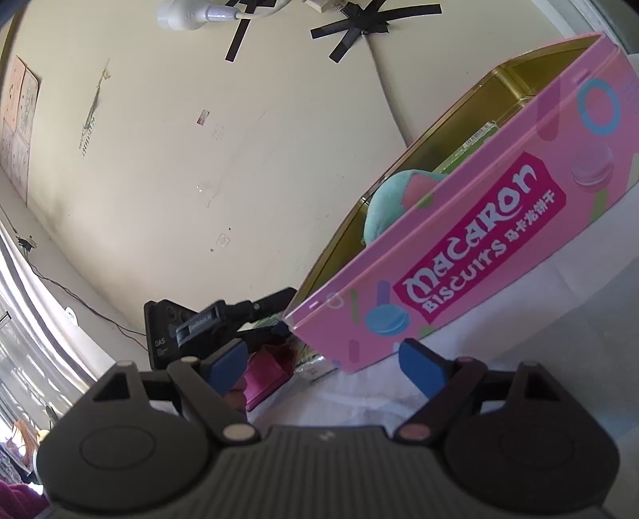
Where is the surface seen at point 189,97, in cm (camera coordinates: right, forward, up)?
(-26.6, 45.1, 34.0)

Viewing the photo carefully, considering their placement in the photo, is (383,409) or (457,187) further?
(383,409)

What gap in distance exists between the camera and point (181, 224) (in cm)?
60.8

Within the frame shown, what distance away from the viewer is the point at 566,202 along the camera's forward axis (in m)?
0.11

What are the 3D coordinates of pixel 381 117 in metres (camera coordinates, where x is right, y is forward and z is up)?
(0.085, 0.415, 0.248)

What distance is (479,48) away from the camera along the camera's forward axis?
12.28 inches

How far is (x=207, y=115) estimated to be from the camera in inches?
18.36

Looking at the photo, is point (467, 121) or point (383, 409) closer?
point (383, 409)

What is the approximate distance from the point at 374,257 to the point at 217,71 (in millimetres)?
493

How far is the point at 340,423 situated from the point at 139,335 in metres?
0.95

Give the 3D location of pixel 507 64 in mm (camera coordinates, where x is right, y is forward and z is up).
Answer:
(221, 244, 258)

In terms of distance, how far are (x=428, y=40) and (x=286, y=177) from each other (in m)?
0.34

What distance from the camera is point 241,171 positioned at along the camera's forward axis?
516 mm

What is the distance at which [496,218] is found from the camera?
0.13 m

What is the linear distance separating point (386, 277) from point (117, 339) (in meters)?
1.00

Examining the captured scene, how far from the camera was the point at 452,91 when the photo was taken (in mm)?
365

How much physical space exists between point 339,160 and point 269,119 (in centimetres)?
14.4

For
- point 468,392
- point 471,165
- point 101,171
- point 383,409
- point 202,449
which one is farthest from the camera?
point 101,171

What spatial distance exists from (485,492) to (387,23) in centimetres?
51.9

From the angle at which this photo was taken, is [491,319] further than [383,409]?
No

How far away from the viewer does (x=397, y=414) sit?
155mm

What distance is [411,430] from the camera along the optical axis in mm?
55

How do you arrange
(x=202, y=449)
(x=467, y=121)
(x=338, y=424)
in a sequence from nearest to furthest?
(x=202, y=449)
(x=338, y=424)
(x=467, y=121)
